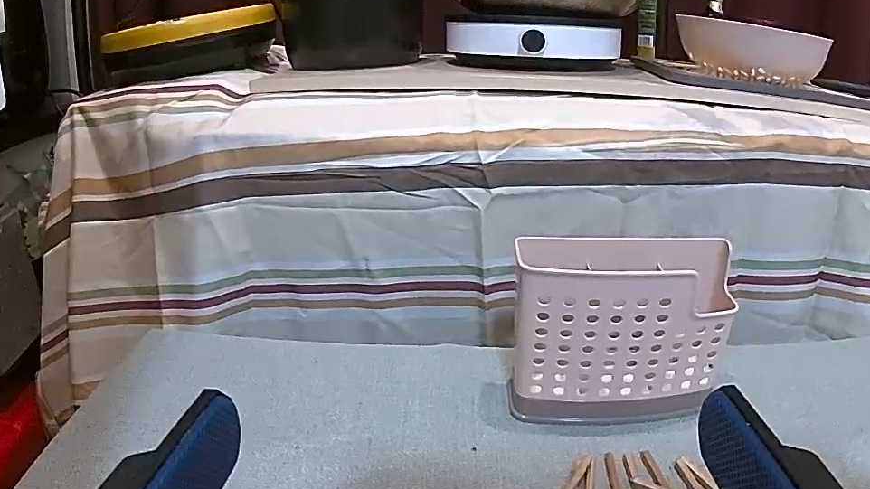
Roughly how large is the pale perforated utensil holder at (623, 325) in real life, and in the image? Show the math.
Physical span: about 15.7 cm
Edge pixels: (622, 422), (623, 239)
Span in the image = sqrt((623 - 622)^2 + (422 - 239)^2) = 183 px
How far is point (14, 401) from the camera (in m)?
0.627
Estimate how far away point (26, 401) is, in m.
0.642
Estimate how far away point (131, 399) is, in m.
0.449
